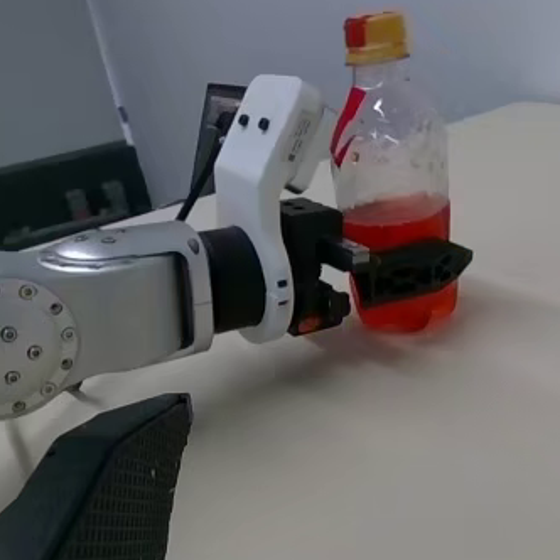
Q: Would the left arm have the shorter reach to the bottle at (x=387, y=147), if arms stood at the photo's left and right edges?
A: No.
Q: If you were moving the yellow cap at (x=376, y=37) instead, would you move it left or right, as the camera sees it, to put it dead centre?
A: Left.
